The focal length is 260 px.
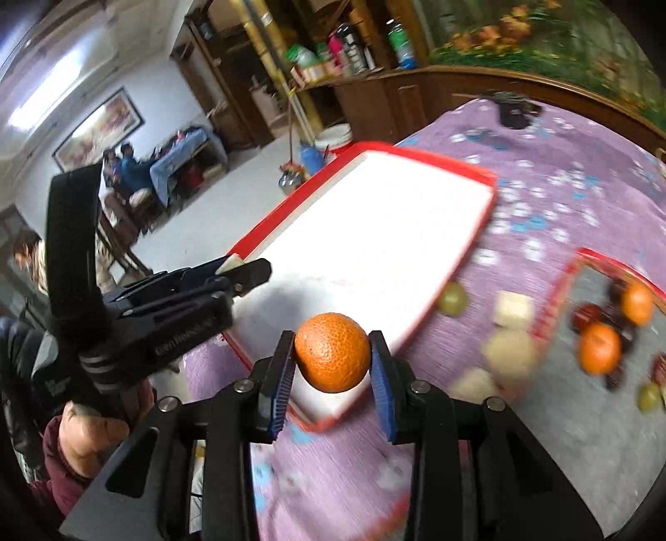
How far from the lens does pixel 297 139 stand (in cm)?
226.6

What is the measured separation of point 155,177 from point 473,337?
11.605 feet

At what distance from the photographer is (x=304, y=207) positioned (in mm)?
313

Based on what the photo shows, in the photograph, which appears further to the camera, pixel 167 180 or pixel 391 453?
pixel 167 180

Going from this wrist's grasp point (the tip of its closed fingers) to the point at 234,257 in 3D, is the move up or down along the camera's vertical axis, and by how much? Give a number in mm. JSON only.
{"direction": "up", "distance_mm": 50}

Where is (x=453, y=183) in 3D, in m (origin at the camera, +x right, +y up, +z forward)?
(0.145, 0.106, 0.263)

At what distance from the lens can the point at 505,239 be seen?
200mm

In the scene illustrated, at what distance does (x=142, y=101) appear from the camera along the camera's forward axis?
2793 mm

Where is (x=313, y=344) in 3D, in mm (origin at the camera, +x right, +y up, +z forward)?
(-7, -30, 107)

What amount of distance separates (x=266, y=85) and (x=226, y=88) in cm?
149.1

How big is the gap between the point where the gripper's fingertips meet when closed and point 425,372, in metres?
0.079

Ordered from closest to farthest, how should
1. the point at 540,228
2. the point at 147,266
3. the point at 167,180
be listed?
1. the point at 540,228
2. the point at 147,266
3. the point at 167,180

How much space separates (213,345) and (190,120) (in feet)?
16.538

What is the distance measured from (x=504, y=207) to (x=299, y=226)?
23.6cm

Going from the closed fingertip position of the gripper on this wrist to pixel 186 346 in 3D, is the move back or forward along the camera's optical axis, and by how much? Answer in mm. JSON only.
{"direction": "back", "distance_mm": 32}

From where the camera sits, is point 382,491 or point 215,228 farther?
point 215,228

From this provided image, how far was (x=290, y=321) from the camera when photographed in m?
0.220

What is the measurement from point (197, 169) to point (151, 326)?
12.680ft

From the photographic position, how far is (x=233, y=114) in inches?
118.10

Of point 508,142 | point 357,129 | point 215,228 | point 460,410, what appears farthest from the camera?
point 215,228

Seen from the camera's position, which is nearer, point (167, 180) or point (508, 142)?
point (508, 142)

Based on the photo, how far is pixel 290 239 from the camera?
0.954 ft

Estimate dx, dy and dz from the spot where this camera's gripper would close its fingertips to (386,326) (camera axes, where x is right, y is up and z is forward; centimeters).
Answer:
(4.2, -0.3, 6.0)

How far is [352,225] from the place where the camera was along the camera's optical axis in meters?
0.270

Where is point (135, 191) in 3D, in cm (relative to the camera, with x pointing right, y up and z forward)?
(-259.9, 111.3, 256.9)

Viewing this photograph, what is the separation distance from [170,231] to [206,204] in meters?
0.576

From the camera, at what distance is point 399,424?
0.209 ft
